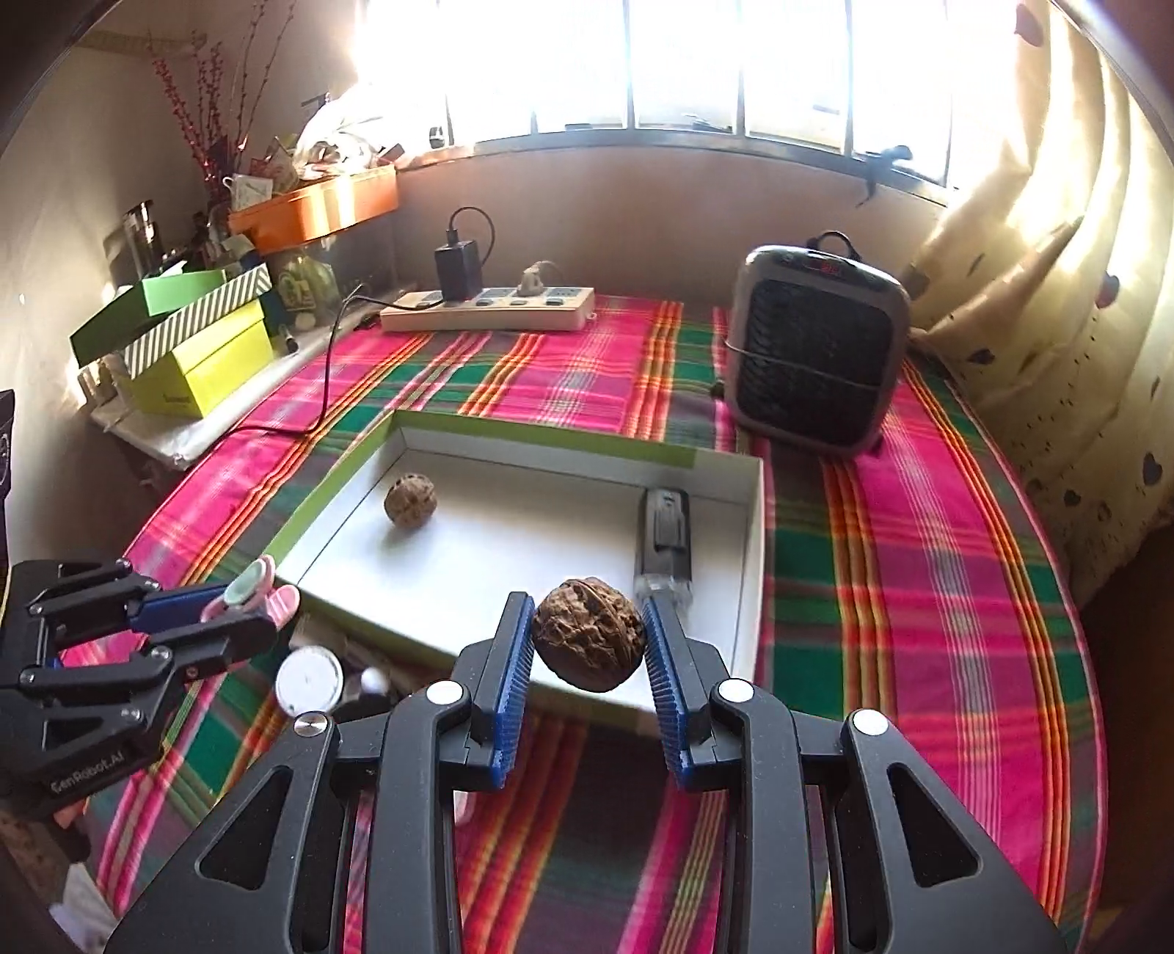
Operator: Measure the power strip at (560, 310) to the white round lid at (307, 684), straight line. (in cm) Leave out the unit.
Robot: 39.8
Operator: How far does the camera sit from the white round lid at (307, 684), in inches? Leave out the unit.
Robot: 5.9
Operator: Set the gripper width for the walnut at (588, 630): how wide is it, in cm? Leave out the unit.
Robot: 2.9
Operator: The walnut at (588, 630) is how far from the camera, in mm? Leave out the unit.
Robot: 104
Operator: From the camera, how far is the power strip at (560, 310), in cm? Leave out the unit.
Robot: 43.3
